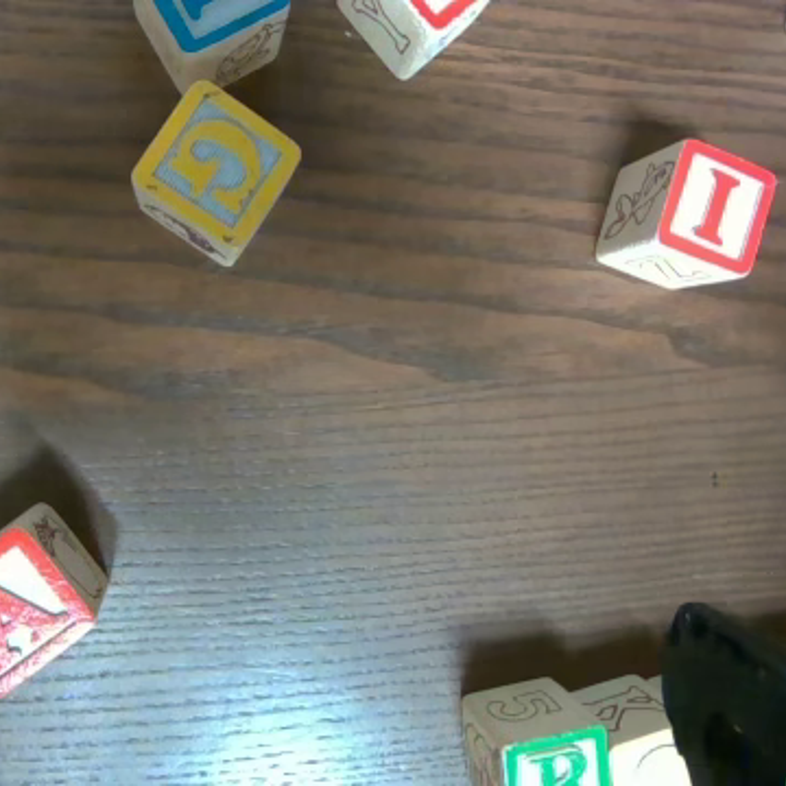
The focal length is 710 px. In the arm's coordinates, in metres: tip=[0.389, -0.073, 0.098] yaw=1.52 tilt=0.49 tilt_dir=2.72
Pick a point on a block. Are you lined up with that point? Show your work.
Block: pixel (217, 164)
Where the gripper would land: (238, 512)
Offset right in the picture ≈ -0.008 m
Offset up in the picture ≈ 0.088 m
Picture right, in the arm's axes = (cos(yaw), sin(yaw)) = (cos(1.52), sin(1.52)) = (0.051, 0.999)
Picture up, in the arm's axes = (-sin(yaw), cos(yaw)) = (-0.999, 0.051)
Move = offset right * picture right + offset up * picture up = -0.008 * (0.051, 0.999) + 0.088 * (-0.999, 0.051) = (-0.088, -0.004) m
New position = tip + move = (0.389, -0.073) + (-0.088, -0.004) = (0.301, -0.077) m
Length of the move = sqrt((-0.088)^2 + (-0.004)^2) = 0.088 m
Lined up (within 0.02 m)? 0.088 >= 0.02, so no
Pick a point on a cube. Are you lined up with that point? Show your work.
Cube: pixel (29, 581)
Where the gripper would land: (238, 512)
Offset right in the picture ≈ -0.050 m
Offset up in the picture ≈ -0.010 m
Picture right, in the arm's axes = (cos(yaw), sin(yaw)) = (cos(1.52), sin(1.52)) = (0.051, 0.999)
Picture up, in the arm's axes = (-sin(yaw), cos(yaw)) = (-0.999, 0.051)
Move = offset right * picture right + offset up * picture up = -0.050 * (0.051, 0.999) + (-0.010) * (-0.999, 0.051) = (0.007, -0.050) m
New position = tip + move = (0.389, -0.073) + (0.007, -0.050) = (0.396, -0.123) m
Length of the move = sqrt(0.007^2 + (-0.050)^2) = 0.050 m
Lined up (within 0.02 m)? 0.050 >= 0.02, so no
